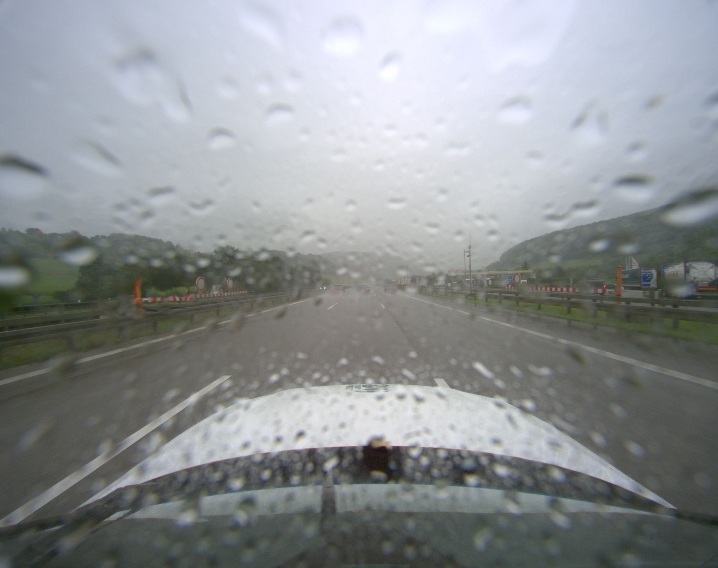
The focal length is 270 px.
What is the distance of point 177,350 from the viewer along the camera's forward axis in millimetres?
12089

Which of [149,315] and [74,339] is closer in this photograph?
[74,339]

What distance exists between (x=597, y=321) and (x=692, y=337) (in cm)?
279

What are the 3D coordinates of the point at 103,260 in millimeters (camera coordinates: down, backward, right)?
(-5109, -64418, -62536)

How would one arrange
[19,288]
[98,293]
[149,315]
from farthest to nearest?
[98,293]
[19,288]
[149,315]

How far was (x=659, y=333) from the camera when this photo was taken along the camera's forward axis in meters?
7.47

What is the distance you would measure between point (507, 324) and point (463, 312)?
410cm

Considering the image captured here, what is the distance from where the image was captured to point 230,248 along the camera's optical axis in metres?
61.4

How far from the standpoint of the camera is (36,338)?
18.8ft

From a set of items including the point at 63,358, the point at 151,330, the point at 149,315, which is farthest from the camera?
the point at 149,315

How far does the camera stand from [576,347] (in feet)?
19.9

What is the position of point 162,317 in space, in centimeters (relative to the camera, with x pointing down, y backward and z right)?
(151, -1161, -871)

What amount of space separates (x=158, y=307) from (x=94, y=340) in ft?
14.3

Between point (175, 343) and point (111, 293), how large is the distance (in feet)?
226

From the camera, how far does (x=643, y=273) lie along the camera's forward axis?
39.9 m

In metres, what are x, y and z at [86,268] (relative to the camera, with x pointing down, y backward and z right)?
(-3.17, -62.04, -64.23)

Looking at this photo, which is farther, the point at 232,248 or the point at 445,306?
the point at 232,248

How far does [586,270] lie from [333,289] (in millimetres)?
29497

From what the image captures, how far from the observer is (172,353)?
11602 millimetres

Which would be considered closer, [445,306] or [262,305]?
[445,306]

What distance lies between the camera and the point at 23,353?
19.9 ft

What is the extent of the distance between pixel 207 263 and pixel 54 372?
32.9 feet

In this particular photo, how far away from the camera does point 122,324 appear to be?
7.69 m
